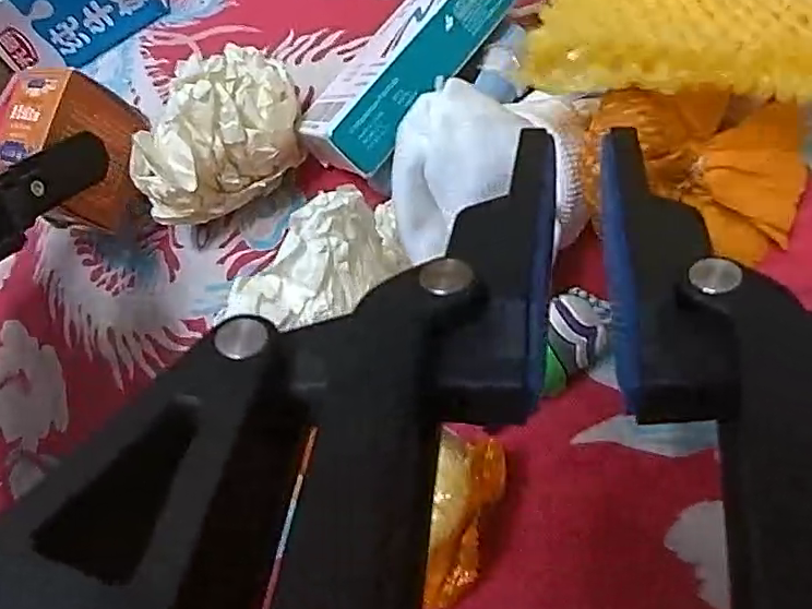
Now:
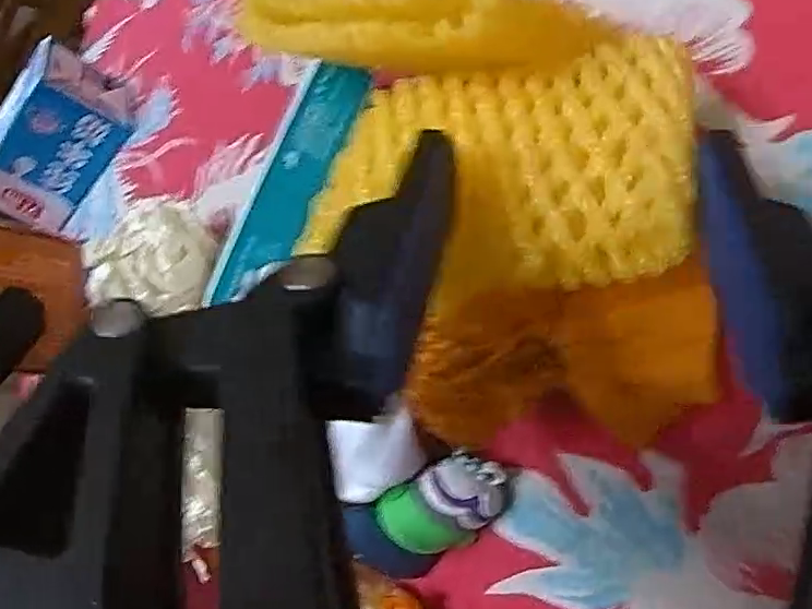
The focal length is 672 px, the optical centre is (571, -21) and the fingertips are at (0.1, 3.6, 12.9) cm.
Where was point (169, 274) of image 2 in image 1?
[267, 111]
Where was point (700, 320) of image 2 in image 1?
[795, 179]
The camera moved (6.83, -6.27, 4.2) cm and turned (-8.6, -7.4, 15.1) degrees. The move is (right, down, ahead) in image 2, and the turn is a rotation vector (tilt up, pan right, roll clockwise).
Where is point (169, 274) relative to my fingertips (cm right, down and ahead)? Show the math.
In image 1: (267, 111)
Lens distortion: too large to triangulate
Estimated depth ≈ 17.3 cm
Right of the camera ≈ -13.0 cm
Down from the camera ≈ 9.5 cm
Offset = (right, down, depth) - fingertips = (-13.0, 9.5, 17.3) - (0.1, 3.6, 12.9) = (-13.1, 5.9, 4.4) cm
Between the fingers? no
